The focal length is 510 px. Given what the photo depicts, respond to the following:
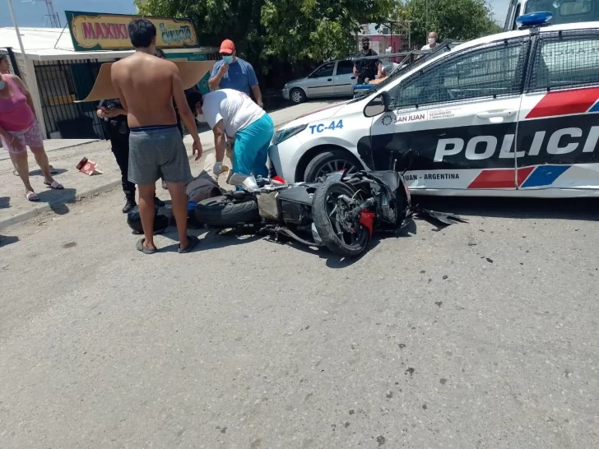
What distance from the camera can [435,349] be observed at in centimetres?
291

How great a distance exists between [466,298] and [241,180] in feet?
7.84

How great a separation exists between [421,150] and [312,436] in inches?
120

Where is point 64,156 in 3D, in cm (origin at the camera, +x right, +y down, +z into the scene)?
(-450, -130, 987)

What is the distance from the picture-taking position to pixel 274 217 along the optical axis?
4570mm

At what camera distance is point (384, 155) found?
490 centimetres

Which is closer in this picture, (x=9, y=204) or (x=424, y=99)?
(x=424, y=99)

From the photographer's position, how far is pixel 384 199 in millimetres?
4422

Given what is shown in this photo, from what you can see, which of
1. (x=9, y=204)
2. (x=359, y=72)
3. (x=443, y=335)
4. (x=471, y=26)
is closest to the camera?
(x=443, y=335)

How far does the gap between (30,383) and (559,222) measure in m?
4.24

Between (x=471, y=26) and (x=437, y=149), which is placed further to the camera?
(x=471, y=26)

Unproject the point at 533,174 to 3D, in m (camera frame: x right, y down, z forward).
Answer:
(2.00, -0.43, 4.40)

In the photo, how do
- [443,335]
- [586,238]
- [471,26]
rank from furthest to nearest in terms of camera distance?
[471,26] → [586,238] → [443,335]

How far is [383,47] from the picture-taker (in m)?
41.1

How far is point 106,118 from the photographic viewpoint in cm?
545

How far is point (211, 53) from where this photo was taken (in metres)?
17.6

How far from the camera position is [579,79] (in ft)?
13.7

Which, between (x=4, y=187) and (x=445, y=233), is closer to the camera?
(x=445, y=233)

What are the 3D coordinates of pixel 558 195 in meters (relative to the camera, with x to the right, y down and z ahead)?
(2.21, -0.25, 4.40)

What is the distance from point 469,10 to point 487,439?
152ft

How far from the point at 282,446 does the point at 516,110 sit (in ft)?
11.0

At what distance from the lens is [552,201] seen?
5.07 meters

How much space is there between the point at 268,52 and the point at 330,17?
2.35m
